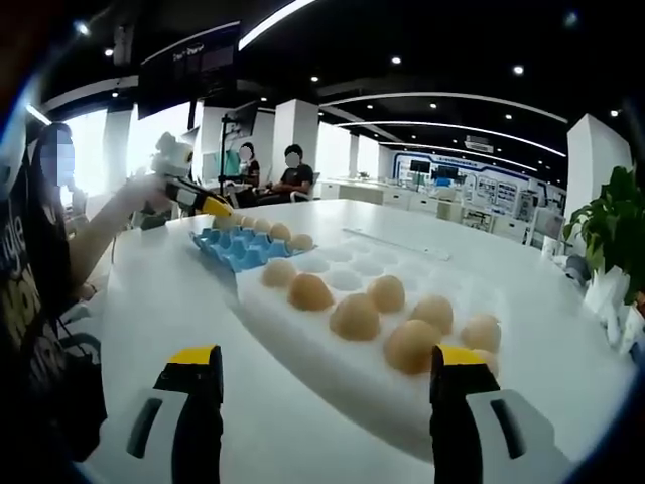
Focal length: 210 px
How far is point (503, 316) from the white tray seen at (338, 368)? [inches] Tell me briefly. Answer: About 7.8 inches, straight-line.
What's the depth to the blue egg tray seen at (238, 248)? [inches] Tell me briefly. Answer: Approximately 12.5 inches.
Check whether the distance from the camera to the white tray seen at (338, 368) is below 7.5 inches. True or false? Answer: True
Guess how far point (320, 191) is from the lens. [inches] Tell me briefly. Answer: About 145.5 inches from the camera.
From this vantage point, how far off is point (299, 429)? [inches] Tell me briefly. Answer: It's 4.2 inches away.
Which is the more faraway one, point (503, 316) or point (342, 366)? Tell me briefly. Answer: That's point (503, 316).
